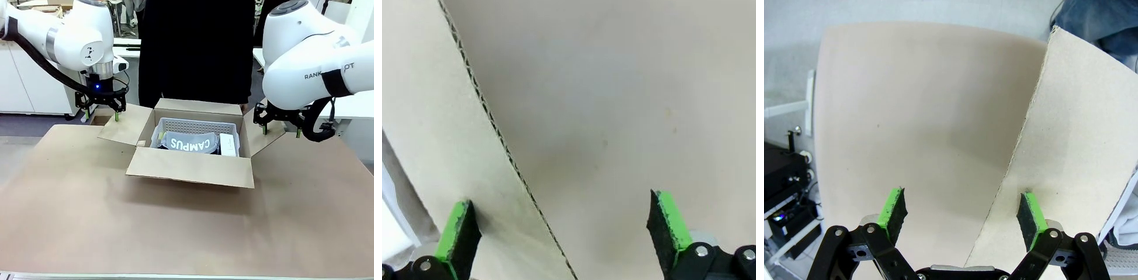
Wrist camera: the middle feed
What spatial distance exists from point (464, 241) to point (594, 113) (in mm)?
219

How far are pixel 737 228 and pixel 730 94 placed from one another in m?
0.182

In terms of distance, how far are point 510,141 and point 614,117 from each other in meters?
0.107

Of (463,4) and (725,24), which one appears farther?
(725,24)

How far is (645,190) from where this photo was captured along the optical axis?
0.345 metres

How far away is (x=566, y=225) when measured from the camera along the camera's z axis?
330 mm

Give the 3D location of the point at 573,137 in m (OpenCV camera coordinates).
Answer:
(0.005, -0.002, 0.318)

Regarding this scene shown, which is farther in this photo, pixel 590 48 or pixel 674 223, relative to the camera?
pixel 590 48

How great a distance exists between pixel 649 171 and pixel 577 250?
0.383ft

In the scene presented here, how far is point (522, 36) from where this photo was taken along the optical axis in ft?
0.961

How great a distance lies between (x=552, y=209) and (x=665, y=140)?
0.466 feet

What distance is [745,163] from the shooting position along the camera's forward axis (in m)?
0.372

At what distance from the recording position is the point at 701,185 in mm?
360

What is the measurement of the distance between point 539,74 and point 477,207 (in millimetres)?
188

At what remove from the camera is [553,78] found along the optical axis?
1.002 feet

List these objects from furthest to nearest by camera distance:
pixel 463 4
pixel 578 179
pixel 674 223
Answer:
pixel 578 179 > pixel 463 4 > pixel 674 223

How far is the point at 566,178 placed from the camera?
0.323 m

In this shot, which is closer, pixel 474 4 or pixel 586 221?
pixel 474 4

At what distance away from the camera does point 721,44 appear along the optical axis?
13.42 inches

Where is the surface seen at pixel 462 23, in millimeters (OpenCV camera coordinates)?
(-100, -111, 279)

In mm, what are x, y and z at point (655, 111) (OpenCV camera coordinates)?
(93, -30, 334)

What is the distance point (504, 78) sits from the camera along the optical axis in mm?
295

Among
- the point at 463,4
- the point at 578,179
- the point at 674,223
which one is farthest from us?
the point at 578,179
